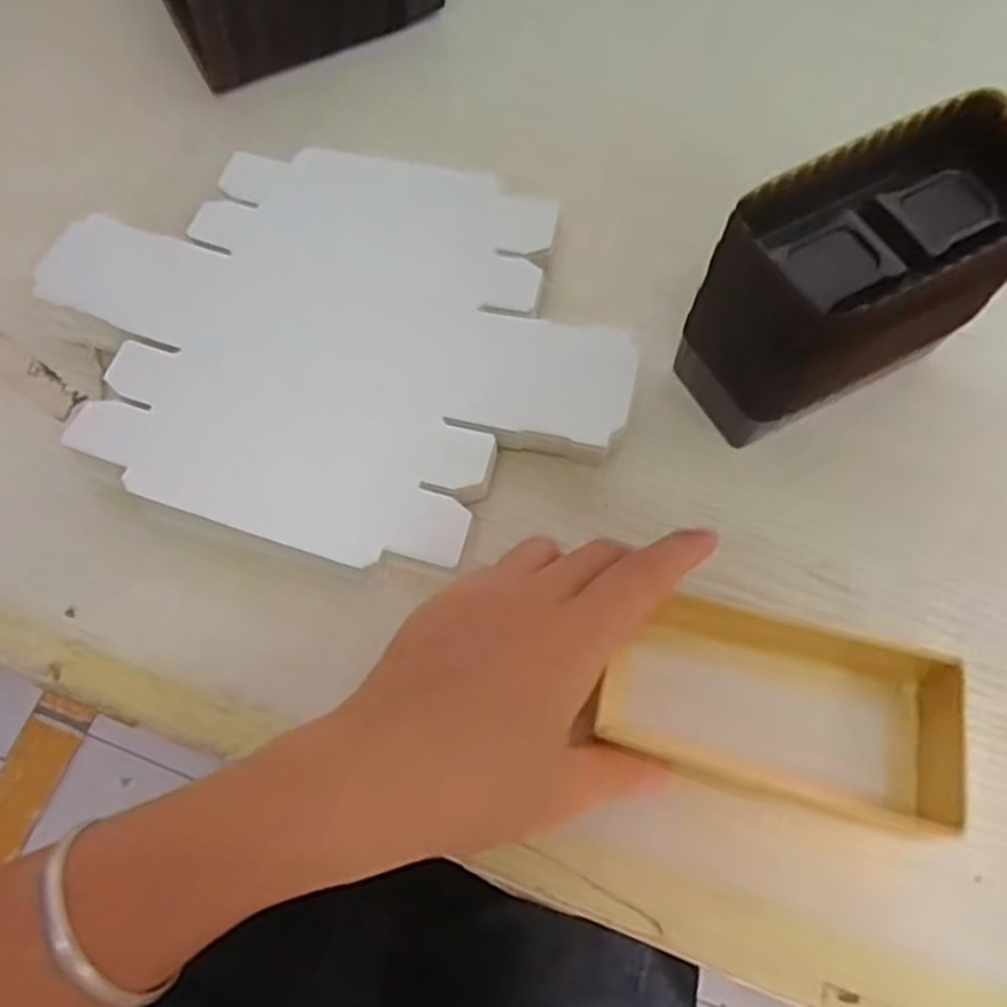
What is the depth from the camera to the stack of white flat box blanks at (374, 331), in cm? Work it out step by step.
Edges: (67, 423), (627, 423)
True span across the view ≈ 23.3 cm
Span in the image = 627 - 67 = 560 px
Focal length ≈ 820 px
Depth = focal length × true span / span in the image = 820 × 23.3 / 560 = 34.1 cm
